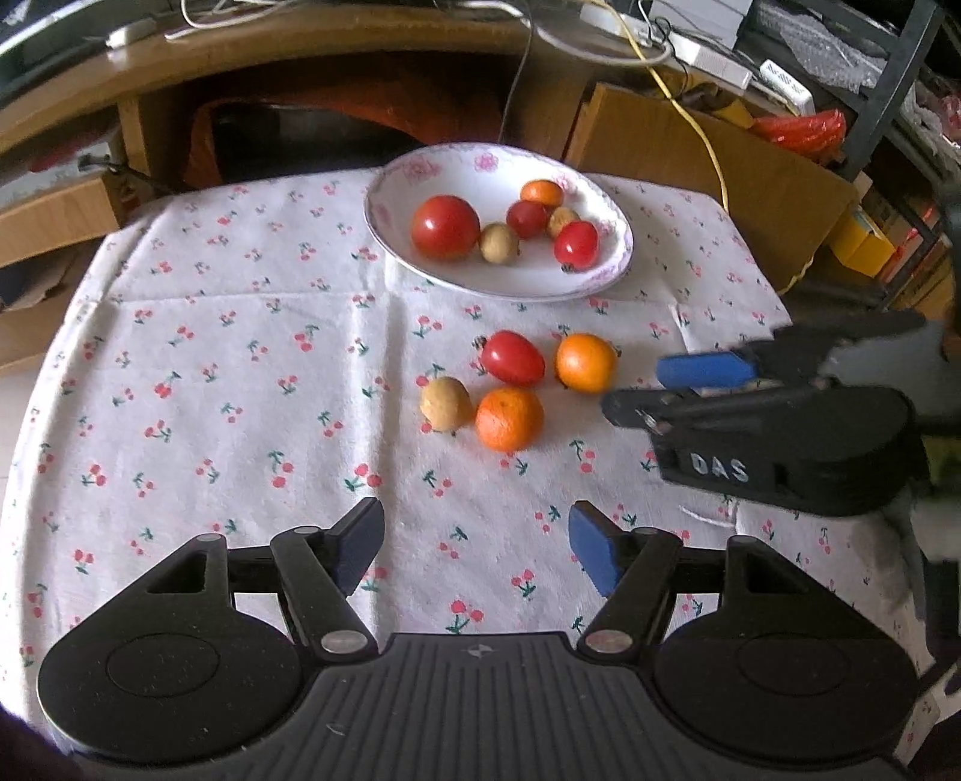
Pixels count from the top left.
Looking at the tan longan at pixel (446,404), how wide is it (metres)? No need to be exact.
approx. 0.02 m
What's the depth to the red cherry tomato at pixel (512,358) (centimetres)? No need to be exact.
approx. 22 cm
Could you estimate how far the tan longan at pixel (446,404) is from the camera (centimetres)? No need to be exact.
approx. 20 cm
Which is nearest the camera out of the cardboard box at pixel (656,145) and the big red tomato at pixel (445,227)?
the big red tomato
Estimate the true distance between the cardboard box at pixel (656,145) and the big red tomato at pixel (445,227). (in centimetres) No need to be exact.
approx. 25 cm
